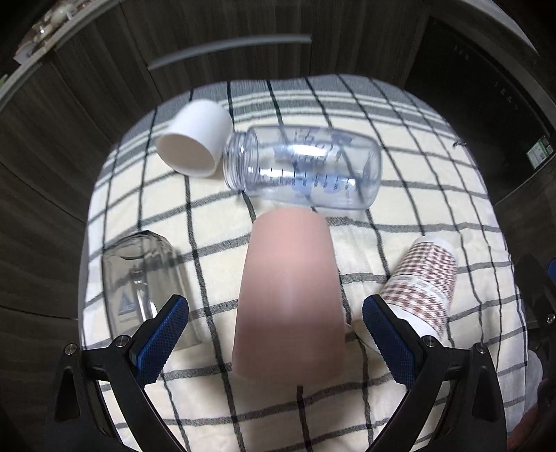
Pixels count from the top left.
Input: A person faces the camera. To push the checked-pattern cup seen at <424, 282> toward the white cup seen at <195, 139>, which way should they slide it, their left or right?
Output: Right
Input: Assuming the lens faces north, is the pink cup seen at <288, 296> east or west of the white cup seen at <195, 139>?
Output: East
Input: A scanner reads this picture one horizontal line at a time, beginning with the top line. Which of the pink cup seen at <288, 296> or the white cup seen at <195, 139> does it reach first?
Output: The white cup
